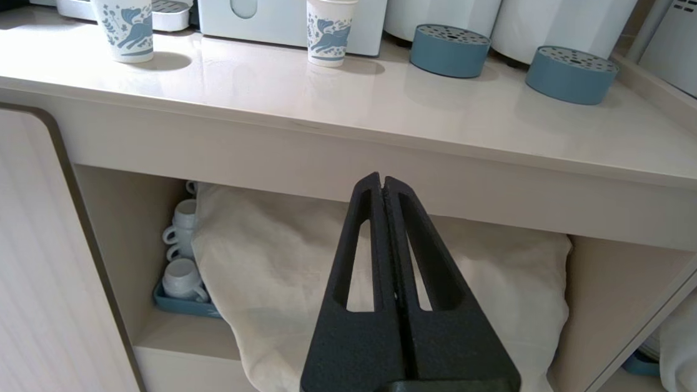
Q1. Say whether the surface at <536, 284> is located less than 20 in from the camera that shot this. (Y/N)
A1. N

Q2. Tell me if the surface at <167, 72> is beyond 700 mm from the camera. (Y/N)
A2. N

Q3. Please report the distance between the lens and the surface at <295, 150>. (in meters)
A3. The depth is 0.469 m.

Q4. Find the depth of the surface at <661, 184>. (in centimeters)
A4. Close to 46.1 cm.

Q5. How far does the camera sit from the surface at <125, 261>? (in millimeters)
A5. Close to 666 mm.

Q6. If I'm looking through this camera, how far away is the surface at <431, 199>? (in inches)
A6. Estimated at 19.6 in.

